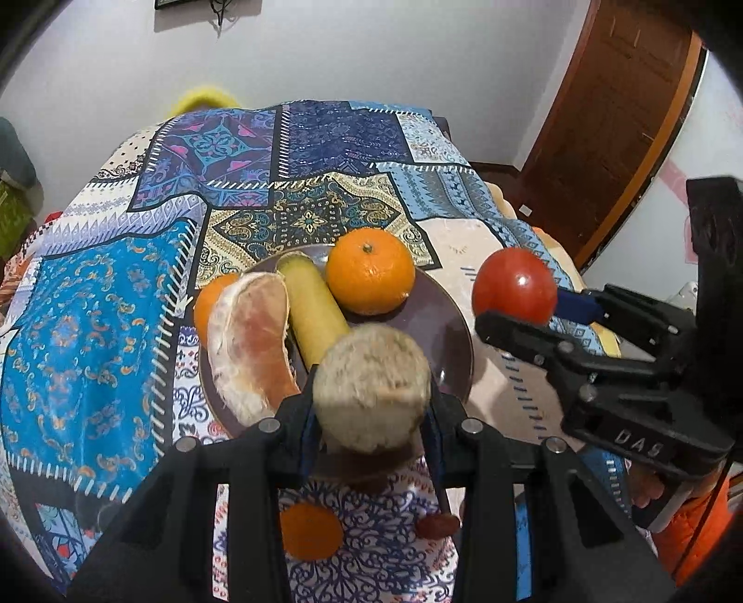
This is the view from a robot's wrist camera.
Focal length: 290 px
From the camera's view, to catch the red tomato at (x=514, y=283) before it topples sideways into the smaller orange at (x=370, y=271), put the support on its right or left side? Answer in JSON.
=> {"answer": "left"}
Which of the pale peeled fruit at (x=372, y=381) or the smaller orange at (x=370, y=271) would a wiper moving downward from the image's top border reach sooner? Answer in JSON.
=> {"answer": "the smaller orange"}
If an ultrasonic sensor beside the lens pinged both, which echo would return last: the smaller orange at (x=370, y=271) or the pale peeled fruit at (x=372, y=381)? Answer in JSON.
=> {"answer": "the smaller orange"}
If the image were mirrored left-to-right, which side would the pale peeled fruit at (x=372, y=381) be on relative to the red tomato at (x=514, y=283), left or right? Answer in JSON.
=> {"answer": "right"}
